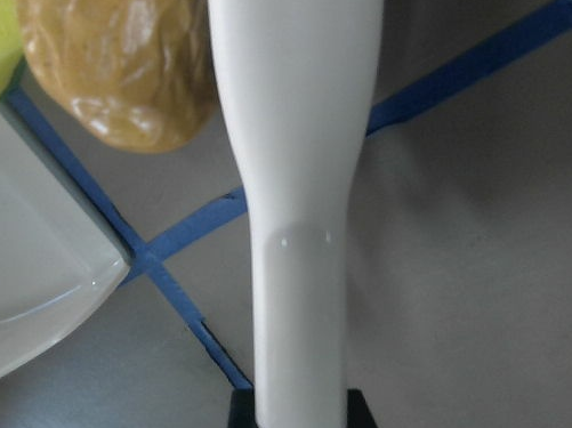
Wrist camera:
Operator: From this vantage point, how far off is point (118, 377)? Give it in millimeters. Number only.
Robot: 261
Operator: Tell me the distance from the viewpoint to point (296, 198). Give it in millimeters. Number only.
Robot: 121
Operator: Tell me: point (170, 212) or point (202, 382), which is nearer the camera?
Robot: point (170, 212)
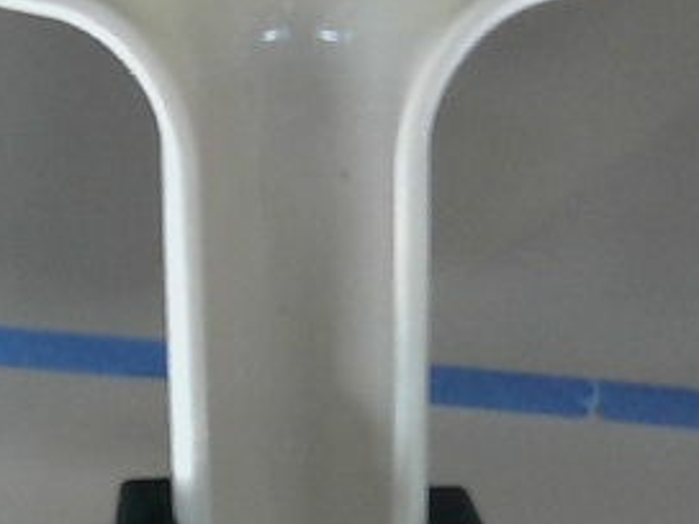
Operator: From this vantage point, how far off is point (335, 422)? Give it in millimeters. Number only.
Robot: 144
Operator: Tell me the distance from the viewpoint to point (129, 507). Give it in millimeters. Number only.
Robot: 140
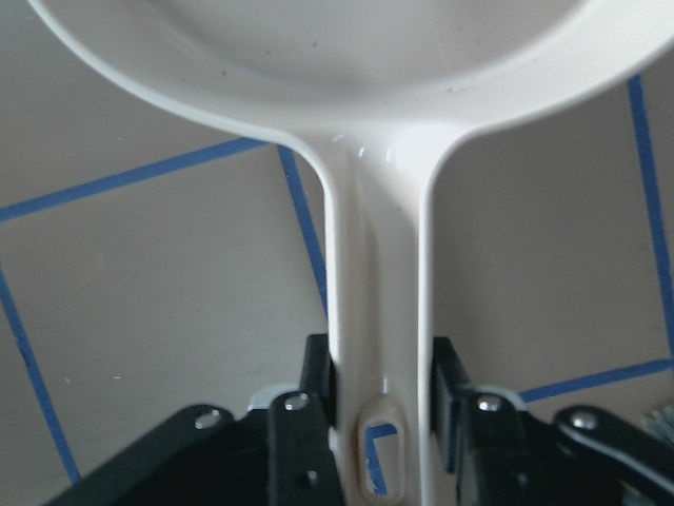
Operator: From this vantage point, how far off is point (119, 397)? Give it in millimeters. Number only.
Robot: 369
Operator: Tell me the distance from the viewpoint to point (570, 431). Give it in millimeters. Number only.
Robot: 97
